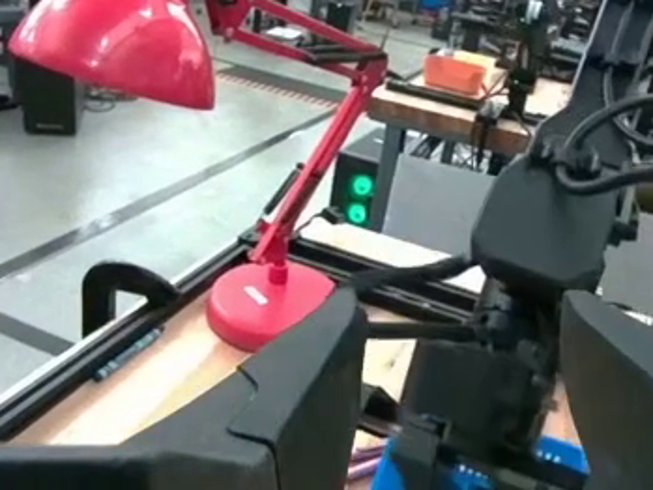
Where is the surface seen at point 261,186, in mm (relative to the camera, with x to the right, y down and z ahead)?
(-334, -316, 3295)

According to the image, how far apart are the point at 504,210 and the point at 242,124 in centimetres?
407.9

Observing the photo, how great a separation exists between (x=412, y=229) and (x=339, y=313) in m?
1.697

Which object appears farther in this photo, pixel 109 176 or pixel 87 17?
pixel 109 176

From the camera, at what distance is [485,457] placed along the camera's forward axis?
0.285m

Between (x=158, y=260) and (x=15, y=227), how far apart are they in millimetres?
602

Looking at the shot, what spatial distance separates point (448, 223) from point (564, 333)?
5.401 ft

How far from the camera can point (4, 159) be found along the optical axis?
320.7 centimetres

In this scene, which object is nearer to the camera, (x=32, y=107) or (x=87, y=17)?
(x=87, y=17)

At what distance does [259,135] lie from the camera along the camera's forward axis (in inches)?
159.82

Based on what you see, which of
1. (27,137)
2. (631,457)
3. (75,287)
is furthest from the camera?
(27,137)

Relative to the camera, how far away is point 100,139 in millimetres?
3616

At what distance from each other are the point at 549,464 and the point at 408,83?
1.788 meters

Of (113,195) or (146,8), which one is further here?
(113,195)

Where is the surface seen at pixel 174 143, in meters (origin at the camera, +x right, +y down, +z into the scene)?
(-0.878, -0.607, 3.714)

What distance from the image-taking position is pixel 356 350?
9.2 centimetres

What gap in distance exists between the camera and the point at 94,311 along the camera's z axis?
67.5 cm

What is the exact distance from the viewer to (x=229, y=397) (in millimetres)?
69

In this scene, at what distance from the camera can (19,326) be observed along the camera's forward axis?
2.051m

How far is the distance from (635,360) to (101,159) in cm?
354.3

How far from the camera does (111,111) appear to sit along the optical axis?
4077 millimetres

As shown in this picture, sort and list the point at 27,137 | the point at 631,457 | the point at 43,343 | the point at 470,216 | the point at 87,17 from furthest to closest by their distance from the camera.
the point at 27,137
the point at 43,343
the point at 470,216
the point at 87,17
the point at 631,457

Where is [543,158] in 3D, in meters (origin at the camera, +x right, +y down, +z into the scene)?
(0.104, -0.042, 0.279)
